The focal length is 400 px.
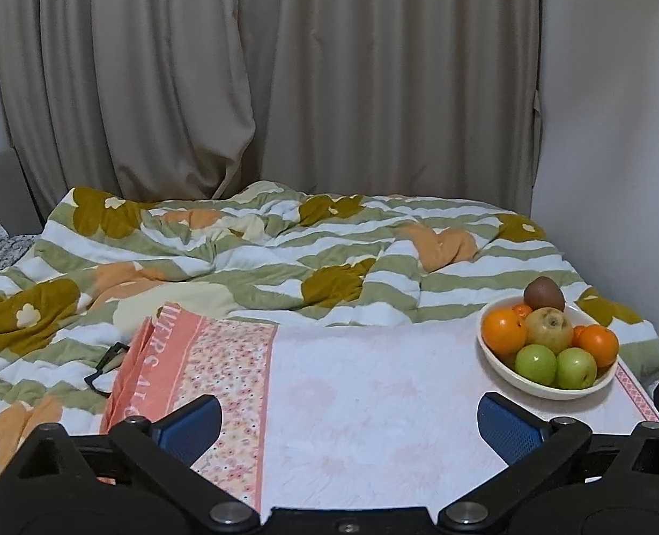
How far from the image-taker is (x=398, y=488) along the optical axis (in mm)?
323

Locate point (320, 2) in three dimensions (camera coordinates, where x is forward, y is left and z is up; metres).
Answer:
(1.218, 0.045, 0.961)

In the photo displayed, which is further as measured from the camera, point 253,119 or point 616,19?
point 253,119

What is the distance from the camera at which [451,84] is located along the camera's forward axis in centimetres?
136.8

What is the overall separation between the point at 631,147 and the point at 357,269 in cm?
86.6

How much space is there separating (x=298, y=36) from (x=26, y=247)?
46.81 inches

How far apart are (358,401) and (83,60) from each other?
5.052 ft

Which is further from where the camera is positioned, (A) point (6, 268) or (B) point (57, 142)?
(B) point (57, 142)

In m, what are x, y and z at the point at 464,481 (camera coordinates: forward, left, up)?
(0.322, -0.126, -0.199)

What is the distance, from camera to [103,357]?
0.745 meters

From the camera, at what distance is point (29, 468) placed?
0.067 meters

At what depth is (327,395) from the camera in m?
0.426

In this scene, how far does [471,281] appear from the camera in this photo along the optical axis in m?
0.982

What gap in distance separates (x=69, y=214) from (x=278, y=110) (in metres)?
0.807

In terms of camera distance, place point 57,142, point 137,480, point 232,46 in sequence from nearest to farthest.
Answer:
1. point 137,480
2. point 232,46
3. point 57,142

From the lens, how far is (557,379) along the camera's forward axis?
1.290ft

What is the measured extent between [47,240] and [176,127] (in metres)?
0.621

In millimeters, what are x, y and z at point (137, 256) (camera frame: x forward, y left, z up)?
(1006, 524, 39)

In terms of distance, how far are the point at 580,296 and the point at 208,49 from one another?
4.442 ft

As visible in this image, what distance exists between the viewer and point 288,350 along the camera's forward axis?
49.5cm

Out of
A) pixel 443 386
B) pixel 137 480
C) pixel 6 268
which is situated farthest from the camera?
pixel 6 268

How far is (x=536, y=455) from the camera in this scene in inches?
2.95

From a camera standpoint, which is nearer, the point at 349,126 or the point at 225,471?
the point at 225,471
